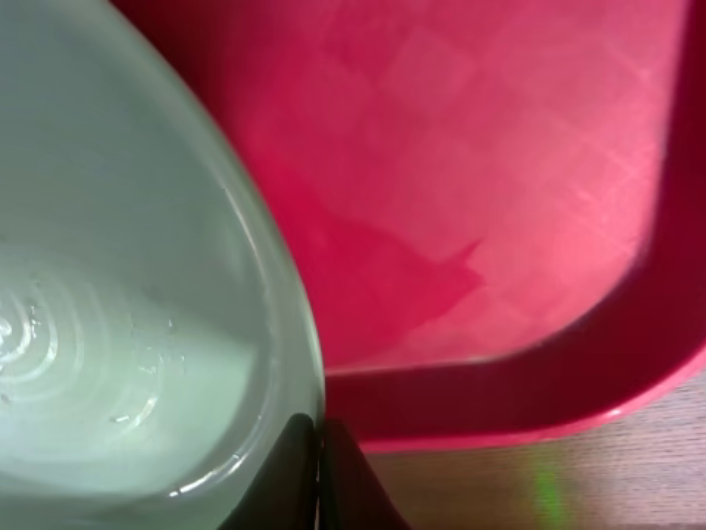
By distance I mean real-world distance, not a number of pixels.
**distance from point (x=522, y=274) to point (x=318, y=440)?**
5.7 cm

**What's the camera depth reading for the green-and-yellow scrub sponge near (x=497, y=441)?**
No green-and-yellow scrub sponge in view, so I can't say.

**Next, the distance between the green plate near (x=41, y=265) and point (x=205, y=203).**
4.3 cm

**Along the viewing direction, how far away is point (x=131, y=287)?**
10.2 cm

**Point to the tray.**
(x=512, y=192)

